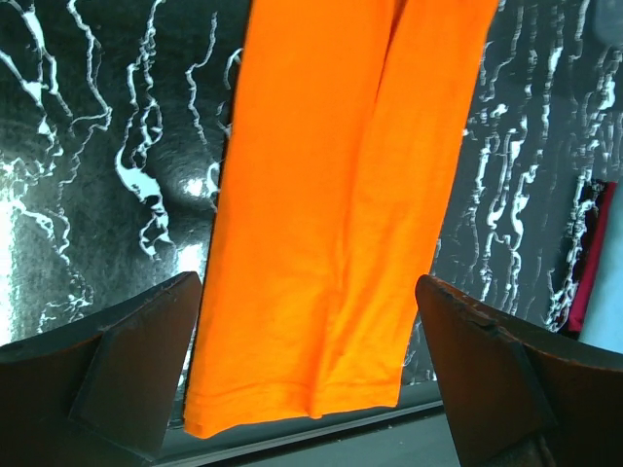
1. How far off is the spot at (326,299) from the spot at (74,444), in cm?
Around 24 cm
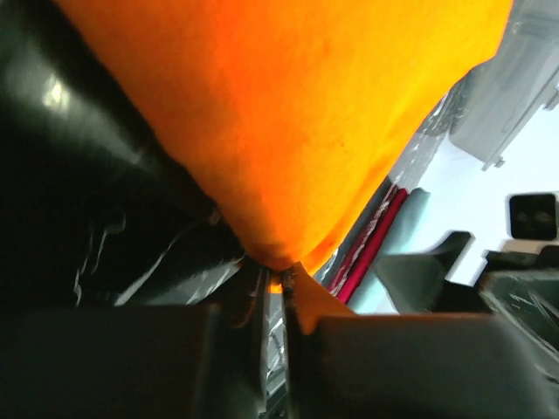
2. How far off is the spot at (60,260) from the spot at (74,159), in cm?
Around 2 cm
